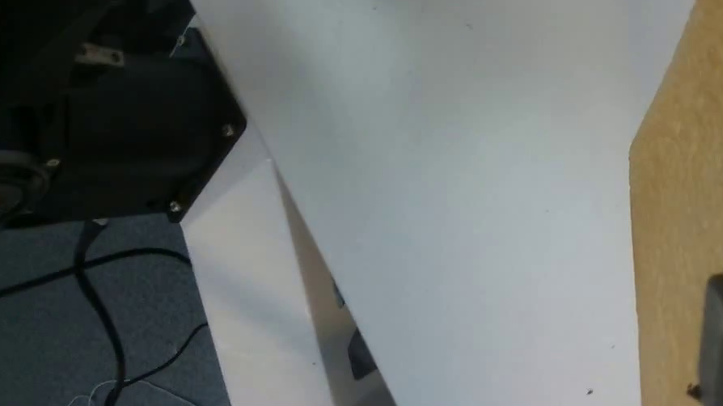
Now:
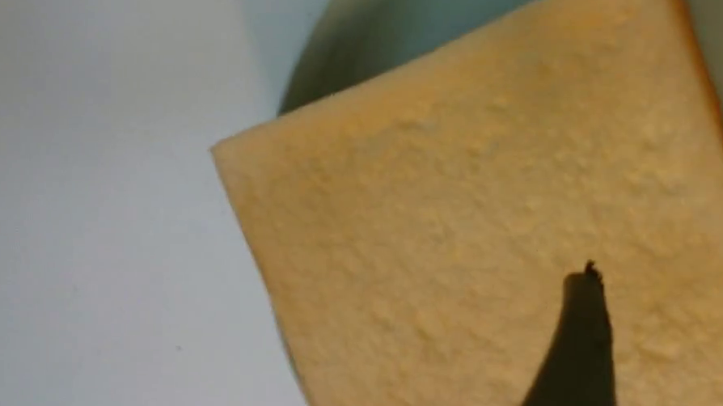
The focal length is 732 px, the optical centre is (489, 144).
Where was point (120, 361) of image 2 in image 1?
[556, 285]
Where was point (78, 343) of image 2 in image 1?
[520, 268]
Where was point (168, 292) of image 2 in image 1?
[601, 230]
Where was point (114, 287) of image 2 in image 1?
[552, 224]
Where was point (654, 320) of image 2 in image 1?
on the gripper
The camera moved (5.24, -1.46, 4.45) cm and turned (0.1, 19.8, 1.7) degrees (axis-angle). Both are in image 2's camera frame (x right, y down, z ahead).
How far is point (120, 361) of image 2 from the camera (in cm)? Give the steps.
Match in image 1: (556, 285)
Lens distortion: small
Without the rotation = (556, 285) rotated by (-0.1, -19.8, -1.7) degrees = (303, 292)
Parallax in x = 303 - 120 = 183 px
Pixels from centre = 303 - 489 = -186 px
Depth = (focal length × move right - pixels from centre × move ahead) / parallax = (732 × 5.24 - (-186) × 4.45) / 183 = (3835.68 - (-827.7)) / 183 = 4663.38 / 183 = 25.5 cm
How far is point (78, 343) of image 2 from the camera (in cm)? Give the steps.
Match in image 1: (520, 268)
Lens distortion: small
Without the rotation = (520, 268) rotated by (-0.1, -19.8, -1.7) degrees = (264, 278)
Parallax in x = 264 - 78 = 186 px
Pixels from centre = 264 - 489 = -225 px
Depth = (focal length × move right - pixels from centre × move ahead) / parallax = (732 × 5.24 - (-225) × 4.45) / 186 = (3835.68 - (-1001.25)) / 186 = 4836.93 / 186 = 26.0 cm
